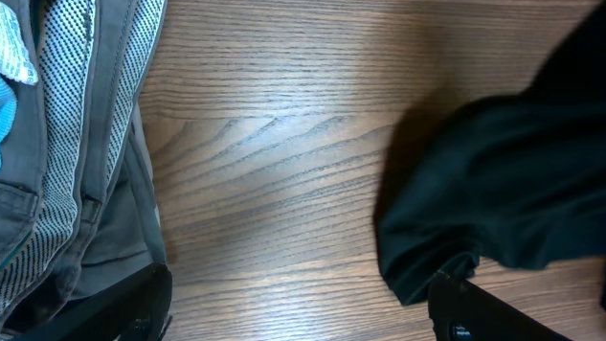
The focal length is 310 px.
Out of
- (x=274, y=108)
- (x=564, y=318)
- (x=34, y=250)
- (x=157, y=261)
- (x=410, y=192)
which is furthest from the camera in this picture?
(x=564, y=318)

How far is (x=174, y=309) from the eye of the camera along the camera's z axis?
0.773 feet

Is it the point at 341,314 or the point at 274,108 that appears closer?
the point at 274,108

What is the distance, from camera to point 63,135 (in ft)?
0.455

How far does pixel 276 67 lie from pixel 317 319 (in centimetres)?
21.0

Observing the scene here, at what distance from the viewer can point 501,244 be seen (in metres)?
0.300

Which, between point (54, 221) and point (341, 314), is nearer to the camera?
point (54, 221)

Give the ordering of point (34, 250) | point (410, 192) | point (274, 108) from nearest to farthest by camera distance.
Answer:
point (34, 250), point (274, 108), point (410, 192)

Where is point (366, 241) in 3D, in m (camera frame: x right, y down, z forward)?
(0.055, 0.062, 0.269)

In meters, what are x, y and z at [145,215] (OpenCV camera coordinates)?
(-0.091, 0.026, 0.178)

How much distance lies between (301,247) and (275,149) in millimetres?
83

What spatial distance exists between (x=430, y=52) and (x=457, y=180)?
4.47 inches

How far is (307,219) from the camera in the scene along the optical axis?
0.834 ft

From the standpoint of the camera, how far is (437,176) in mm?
268

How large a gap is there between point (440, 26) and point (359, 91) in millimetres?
94

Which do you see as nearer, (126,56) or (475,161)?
(126,56)

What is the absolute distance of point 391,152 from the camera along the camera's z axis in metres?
0.266

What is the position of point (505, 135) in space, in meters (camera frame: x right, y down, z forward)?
(0.181, -0.031, 0.275)

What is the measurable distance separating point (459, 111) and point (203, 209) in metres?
0.234

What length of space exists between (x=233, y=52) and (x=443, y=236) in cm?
23.7

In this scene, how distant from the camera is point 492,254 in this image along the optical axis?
0.301 metres

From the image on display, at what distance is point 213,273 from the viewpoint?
0.787 ft

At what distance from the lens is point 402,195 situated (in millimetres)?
269
